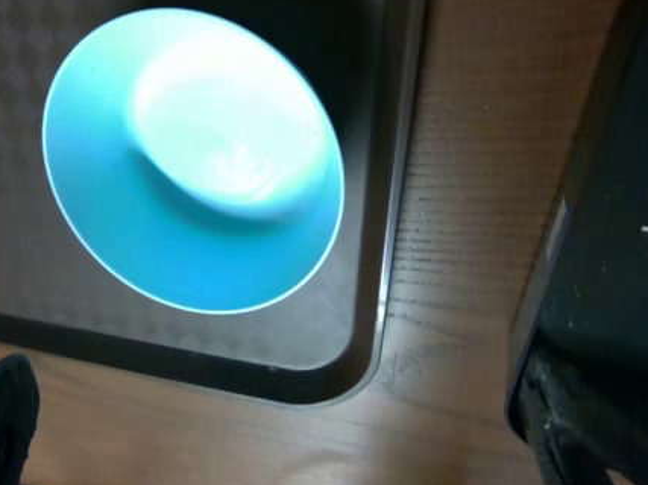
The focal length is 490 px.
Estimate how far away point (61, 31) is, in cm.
22.0
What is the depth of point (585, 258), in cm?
20.2
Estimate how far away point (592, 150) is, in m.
0.18
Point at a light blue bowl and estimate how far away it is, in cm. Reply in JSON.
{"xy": [214, 253], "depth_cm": 22.9}
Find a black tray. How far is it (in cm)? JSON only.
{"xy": [2, 5], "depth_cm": 22.2}
